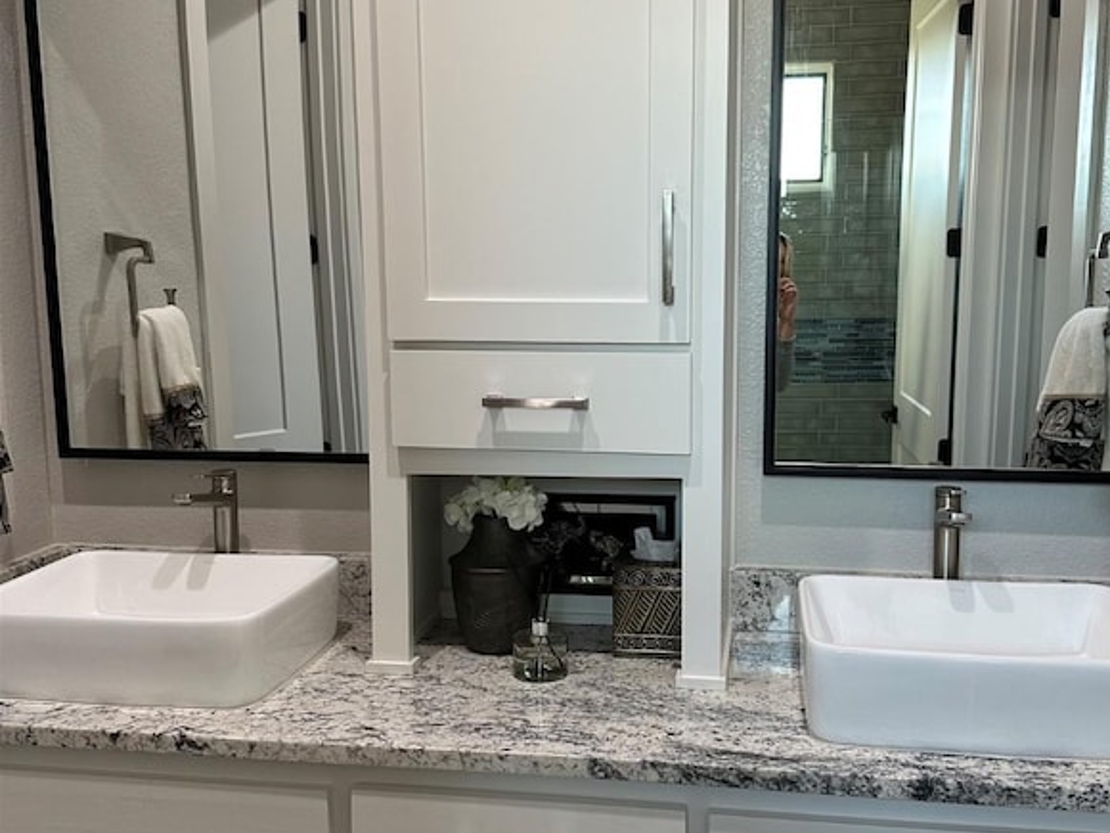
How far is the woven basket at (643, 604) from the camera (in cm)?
166.3
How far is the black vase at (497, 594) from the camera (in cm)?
166.8
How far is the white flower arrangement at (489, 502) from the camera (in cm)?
165.5
